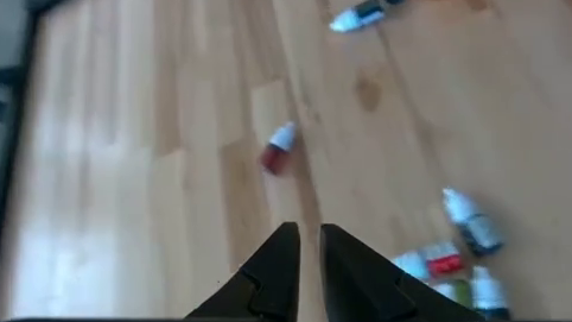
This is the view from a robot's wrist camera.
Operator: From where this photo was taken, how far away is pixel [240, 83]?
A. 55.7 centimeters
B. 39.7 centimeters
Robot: B
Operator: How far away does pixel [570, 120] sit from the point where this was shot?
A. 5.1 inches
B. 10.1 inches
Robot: B
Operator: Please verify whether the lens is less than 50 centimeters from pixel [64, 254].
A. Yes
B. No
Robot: A
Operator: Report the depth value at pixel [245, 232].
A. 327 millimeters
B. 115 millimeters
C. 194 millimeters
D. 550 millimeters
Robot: A
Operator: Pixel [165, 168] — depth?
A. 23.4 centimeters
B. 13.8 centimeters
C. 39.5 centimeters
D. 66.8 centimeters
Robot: C
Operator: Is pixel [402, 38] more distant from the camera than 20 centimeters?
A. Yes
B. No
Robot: A
